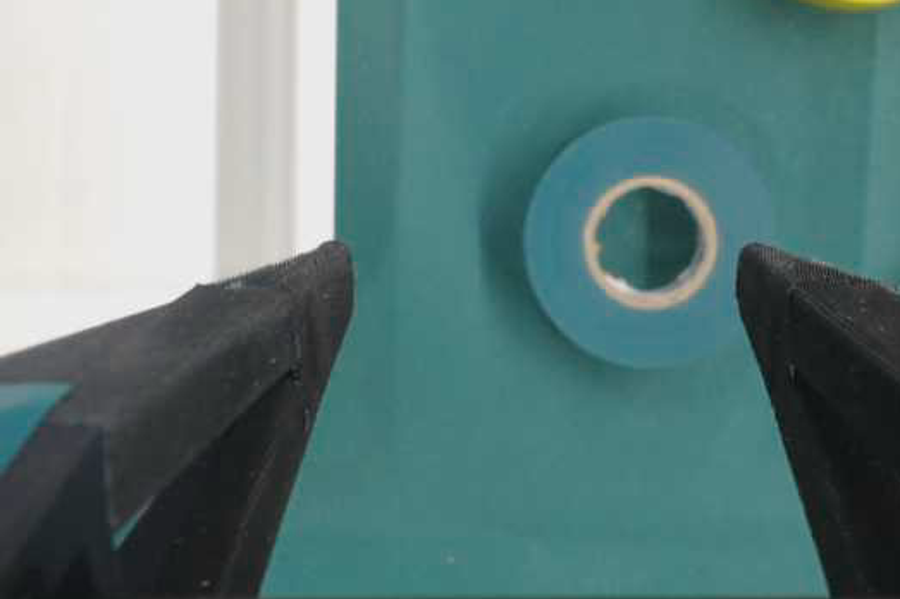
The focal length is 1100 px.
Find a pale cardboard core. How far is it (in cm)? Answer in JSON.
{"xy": [663, 298], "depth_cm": 31.3}
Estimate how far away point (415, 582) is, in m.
0.328
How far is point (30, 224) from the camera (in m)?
0.317
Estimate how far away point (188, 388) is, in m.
0.104
